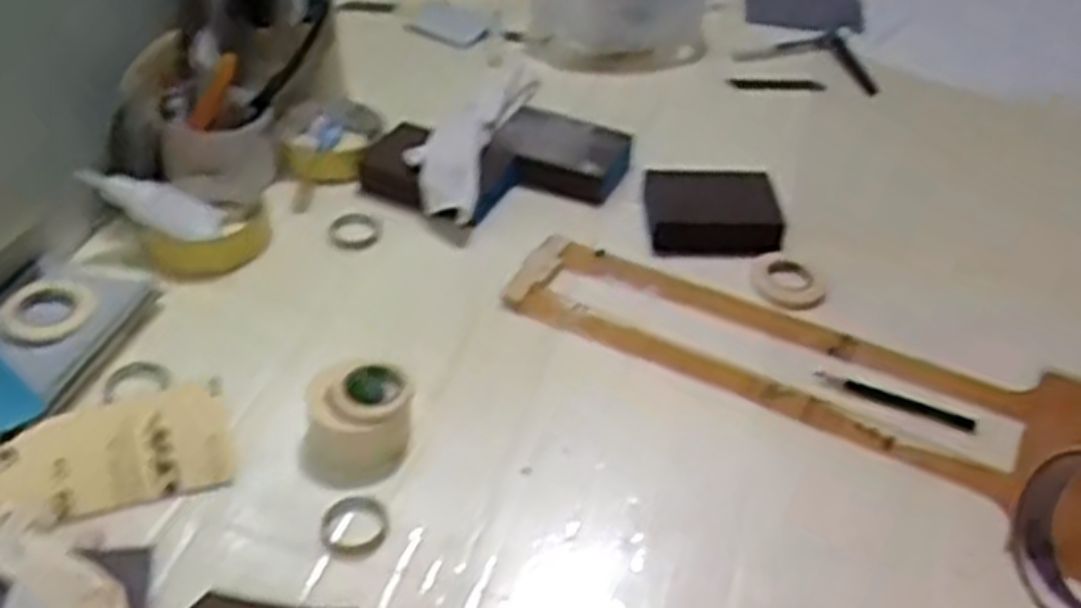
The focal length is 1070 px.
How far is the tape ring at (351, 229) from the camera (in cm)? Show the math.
Edges: (327, 231), (382, 231)
Physical span ≈ 3.8 cm
Span in pixels = 382 − 327 = 55 px
Distance = focal length × physical span / span in pixels = 1070 × 3.8 / 55 = 73.9 cm
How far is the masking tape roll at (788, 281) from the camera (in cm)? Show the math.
Edges: (751, 269), (826, 297)
Physical span ≈ 5.6 cm
Span in pixels = √((826 − 751)² + (297 − 269)²) = 80 px
Distance = focal length × physical span / span in pixels = 1070 × 5.6 / 80 = 74.9 cm
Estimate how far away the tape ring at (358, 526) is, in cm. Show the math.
Edges: (319, 527), (389, 527)
Physical span ≈ 3.7 cm
Span in pixels = 389 − 319 = 70 px
Distance = focal length × physical span / span in pixels = 1070 × 3.7 / 70 = 56.6 cm
